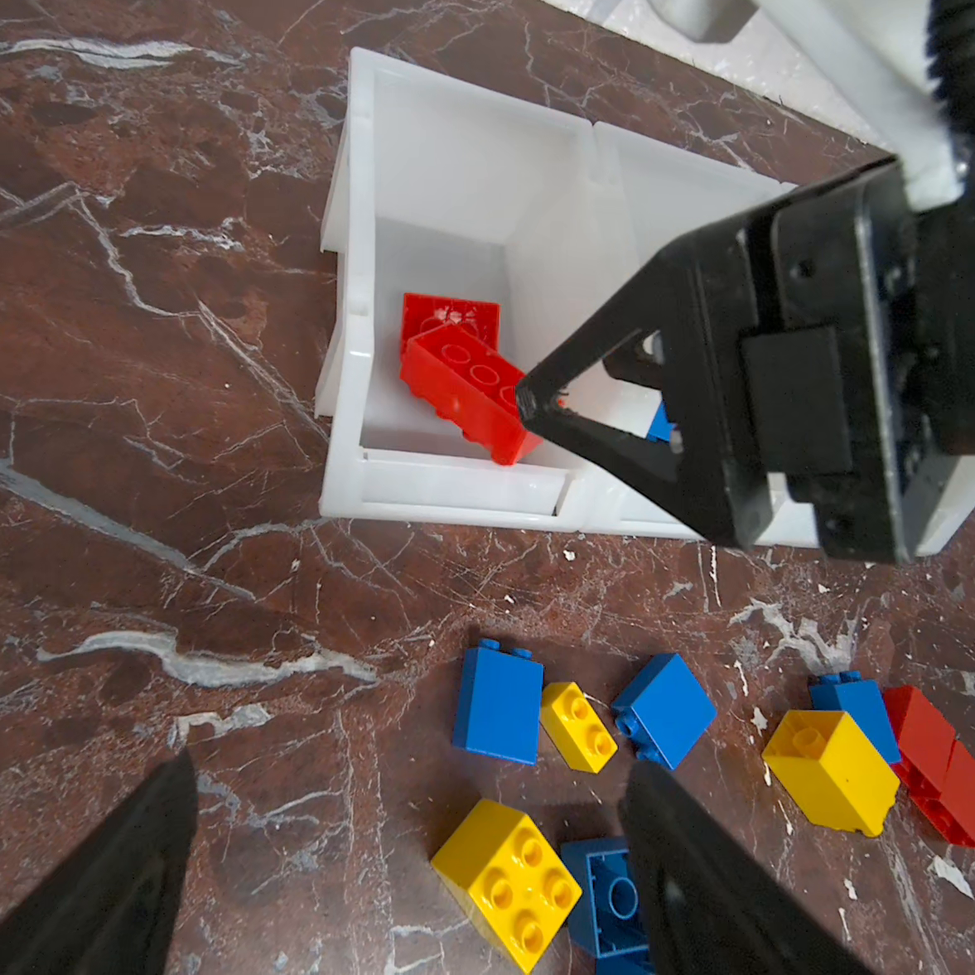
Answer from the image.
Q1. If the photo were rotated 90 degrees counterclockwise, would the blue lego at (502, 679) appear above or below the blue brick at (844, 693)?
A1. below

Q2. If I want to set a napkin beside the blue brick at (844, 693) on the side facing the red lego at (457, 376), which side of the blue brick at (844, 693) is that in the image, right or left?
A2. left

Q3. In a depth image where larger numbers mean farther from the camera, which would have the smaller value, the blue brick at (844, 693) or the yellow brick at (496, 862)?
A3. the yellow brick

